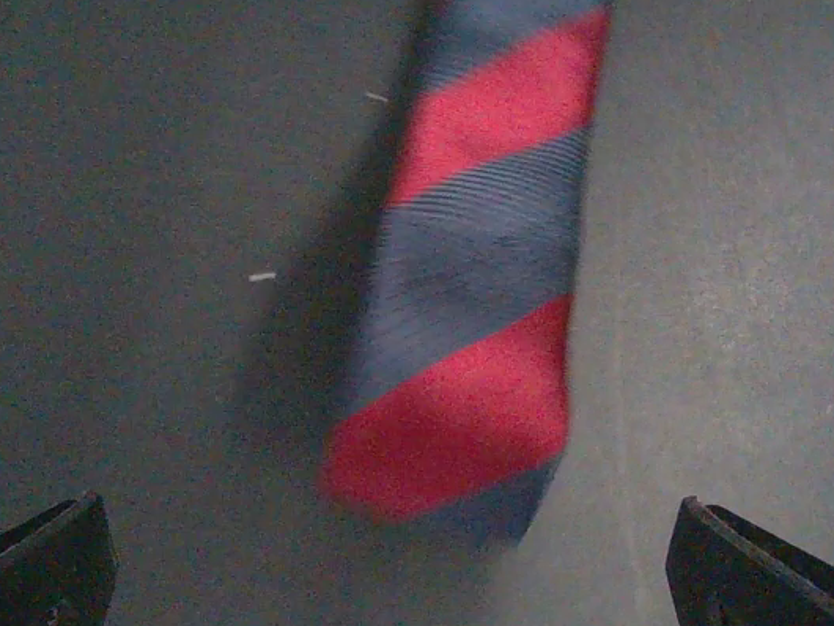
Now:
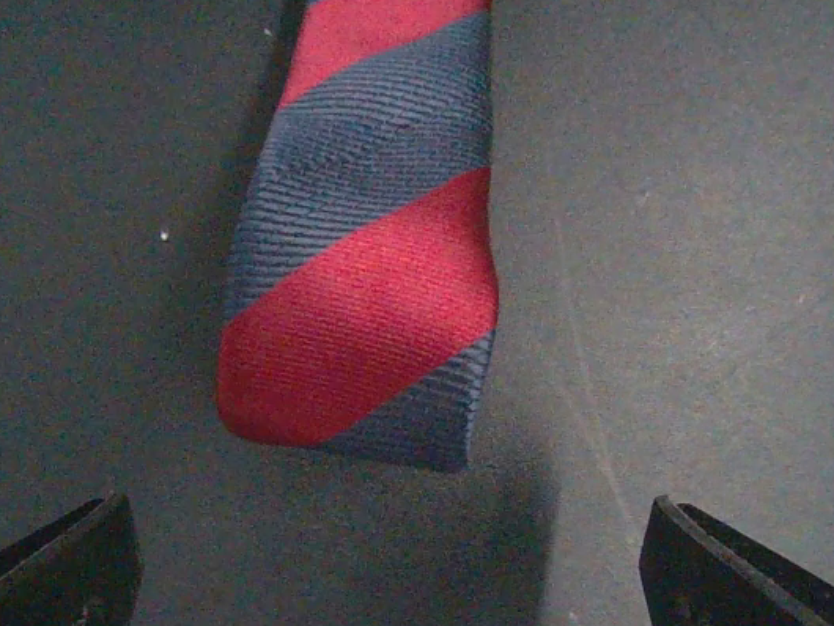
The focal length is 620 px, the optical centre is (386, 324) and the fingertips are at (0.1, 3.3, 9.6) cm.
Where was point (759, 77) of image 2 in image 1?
[828, 199]
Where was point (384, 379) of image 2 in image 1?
[466, 477]
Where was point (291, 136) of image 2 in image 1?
[405, 243]
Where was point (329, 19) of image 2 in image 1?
[443, 115]
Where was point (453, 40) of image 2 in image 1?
[556, 155]
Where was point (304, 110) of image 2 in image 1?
[417, 213]
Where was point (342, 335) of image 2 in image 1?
[435, 439]
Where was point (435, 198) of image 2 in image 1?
[525, 323]
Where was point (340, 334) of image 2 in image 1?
[434, 437]
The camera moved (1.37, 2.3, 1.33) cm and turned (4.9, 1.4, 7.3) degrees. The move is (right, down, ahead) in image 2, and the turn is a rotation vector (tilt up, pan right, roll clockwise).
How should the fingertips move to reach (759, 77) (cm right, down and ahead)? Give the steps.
Same point in image 1: (828, 199)
Lens distortion: small
Without the rotation = (828, 199) rotated by (-4.9, -1.4, -7.3) degrees = (783, 203)
Parallax in y = 203 - 77 = 126 px
Pixels from centre = 203 - 324 = -121 px
Depth = (focal length * move down - pixels from centre * move ahead) / parallax = (620 * 2.3 - (-121) * 1.33) / 126 = (1426 - (-160.93)) / 126 = 1586.93 / 126 = 12.6 cm
Right of the camera = (x - centre x) * depth / focal length = (759 - 386) * 12.6 / 620 = 7.6 cm
Down from the camera = (y - centre y) * depth / focal length = (77 - 324) * 12.6 / 620 = -5.0 cm
From the fingertips = (right, down, depth) - fingertips = (7.6, -5.0, 12.6) - (0.1, 3.3, 9.6) = (7.5, -8.3, 3.0) cm
If I closed now, would that point be between the fingertips? no
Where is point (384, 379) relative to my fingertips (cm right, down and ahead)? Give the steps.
Same point in image 1: (466, 477)
Lens distortion: small
Without the rotation = (466, 477) rotated by (-4.9, -1.4, -7.3) degrees = (475, 523)
Parallax in y = 523 - 379 = 144 px
Pixels from centre = 523 - 324 = 199 px
Depth = (focal length * move down - pixels from centre * move ahead) / parallax = (620 * 2.3 - 199 * 1.33) / 144 = (1426 - 264.67) / 144 = 1161.33 / 144 = 8.1 cm
Right of the camera = (x - centre x) * depth / focal length = (384 - 386) * 8.1 / 620 = 0.0 cm
Down from the camera = (y - centre y) * depth / focal length = (379 - 324) * 8.1 / 620 = 0.7 cm
From the fingertips = (right, down, depth) - fingertips = (0.0, 0.7, 8.1) - (0.1, 3.3, 9.6) = (-0.1, -2.6, -1.5) cm
If I closed now, would that point be between the fingertips? no
